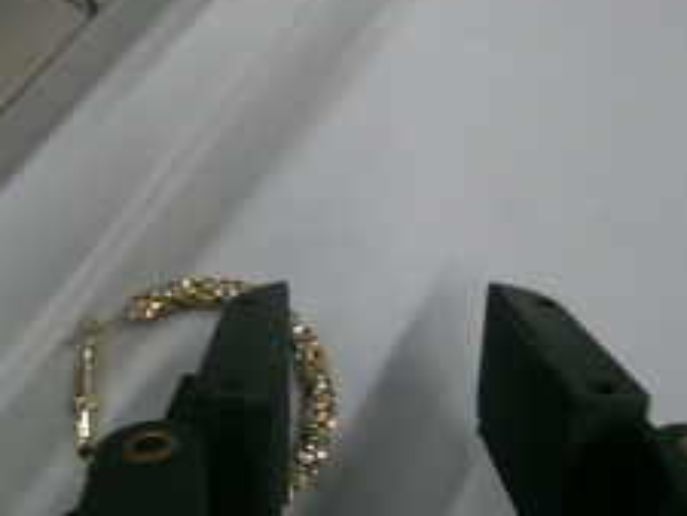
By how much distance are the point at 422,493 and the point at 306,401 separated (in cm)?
2.6

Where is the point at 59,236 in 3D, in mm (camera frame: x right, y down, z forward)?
(-54, -4, 125)

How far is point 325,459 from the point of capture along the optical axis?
4.49 inches

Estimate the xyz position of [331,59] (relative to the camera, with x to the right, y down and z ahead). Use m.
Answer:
(-0.003, -0.043, 0.147)

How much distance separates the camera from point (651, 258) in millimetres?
136

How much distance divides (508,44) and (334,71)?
41mm

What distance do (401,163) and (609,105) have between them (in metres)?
0.050

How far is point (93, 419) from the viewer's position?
112 millimetres

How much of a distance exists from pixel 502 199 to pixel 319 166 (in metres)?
0.038

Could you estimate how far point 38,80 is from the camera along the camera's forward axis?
0.138 metres

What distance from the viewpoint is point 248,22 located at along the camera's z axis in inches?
5.85

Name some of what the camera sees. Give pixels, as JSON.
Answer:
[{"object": "hoop earring", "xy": [316, 395]}]

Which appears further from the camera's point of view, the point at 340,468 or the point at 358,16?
the point at 358,16

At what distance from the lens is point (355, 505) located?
112 mm

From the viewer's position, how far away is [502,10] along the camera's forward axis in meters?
0.157

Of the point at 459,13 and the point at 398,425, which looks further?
the point at 459,13

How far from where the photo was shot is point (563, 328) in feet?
0.276
